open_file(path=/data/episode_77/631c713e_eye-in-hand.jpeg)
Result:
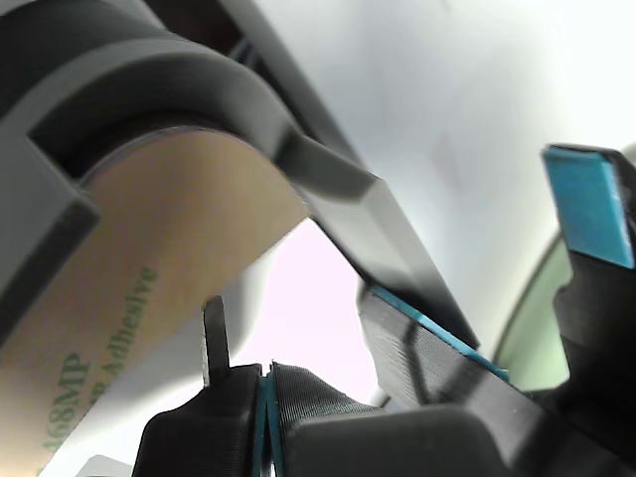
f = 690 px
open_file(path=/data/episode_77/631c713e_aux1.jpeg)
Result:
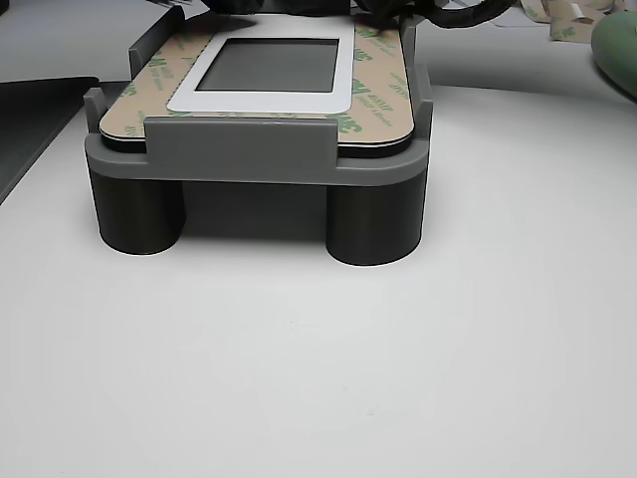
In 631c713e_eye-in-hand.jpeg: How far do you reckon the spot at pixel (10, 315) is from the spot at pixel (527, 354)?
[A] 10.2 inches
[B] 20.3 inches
[B]
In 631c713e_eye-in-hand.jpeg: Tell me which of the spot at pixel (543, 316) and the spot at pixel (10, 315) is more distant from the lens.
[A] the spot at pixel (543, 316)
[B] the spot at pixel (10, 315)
[A]
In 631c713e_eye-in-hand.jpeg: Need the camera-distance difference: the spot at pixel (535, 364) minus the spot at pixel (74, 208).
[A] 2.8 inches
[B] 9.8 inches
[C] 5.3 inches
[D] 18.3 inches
[D]
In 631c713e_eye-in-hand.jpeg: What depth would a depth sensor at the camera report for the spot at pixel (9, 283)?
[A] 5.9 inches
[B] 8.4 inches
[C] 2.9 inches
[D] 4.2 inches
[C]
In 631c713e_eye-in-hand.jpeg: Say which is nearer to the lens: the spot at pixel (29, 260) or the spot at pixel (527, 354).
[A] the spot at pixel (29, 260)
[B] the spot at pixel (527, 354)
[A]
